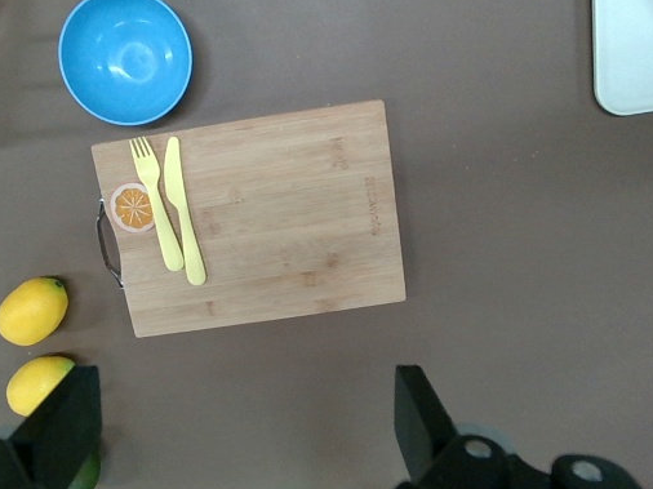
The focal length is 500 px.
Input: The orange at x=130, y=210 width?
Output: 4.7 cm
